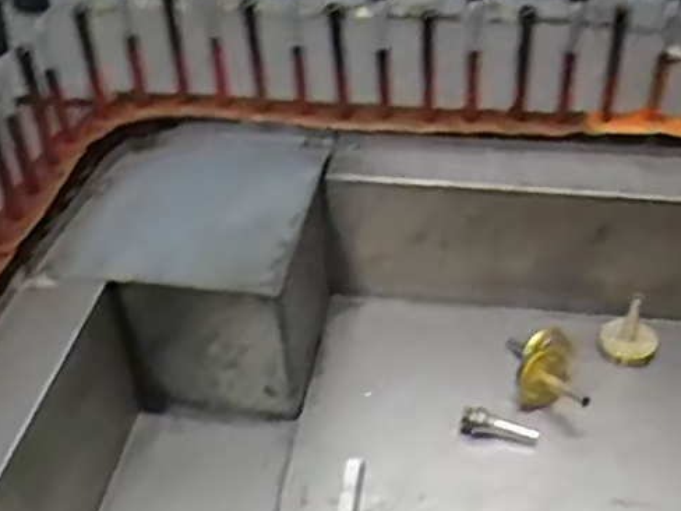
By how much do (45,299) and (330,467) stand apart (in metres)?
0.323

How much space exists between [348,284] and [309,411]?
206 mm

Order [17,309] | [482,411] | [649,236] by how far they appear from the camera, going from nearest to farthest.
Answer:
[17,309], [482,411], [649,236]

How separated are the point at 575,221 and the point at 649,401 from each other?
0.721 feet

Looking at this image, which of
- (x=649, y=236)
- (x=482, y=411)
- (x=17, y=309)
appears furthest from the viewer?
(x=649, y=236)

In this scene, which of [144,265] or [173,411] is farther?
[173,411]

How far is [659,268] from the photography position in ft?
3.608

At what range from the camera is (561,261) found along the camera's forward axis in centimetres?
109.2

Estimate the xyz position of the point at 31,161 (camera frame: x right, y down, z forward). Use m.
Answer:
(-0.321, -0.098, 0.962)

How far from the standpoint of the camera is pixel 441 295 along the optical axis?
3.660 ft

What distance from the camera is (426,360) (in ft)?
3.360

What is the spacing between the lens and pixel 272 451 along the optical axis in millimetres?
951

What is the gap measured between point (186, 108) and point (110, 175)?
0.127 metres

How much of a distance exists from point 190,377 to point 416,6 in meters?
0.459

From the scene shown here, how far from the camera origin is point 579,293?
112.5 centimetres

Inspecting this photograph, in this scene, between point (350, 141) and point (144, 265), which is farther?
point (350, 141)

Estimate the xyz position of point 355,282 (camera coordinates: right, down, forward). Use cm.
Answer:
(1.8, 3.4, 112.3)

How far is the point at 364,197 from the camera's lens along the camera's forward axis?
3.376ft

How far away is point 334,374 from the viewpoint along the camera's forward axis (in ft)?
3.273

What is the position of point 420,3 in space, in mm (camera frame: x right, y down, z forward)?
(86, -269, 966)

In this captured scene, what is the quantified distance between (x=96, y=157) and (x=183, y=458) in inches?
14.31

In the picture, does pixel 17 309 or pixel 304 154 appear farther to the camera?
pixel 304 154

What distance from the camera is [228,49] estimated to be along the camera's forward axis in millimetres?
1056
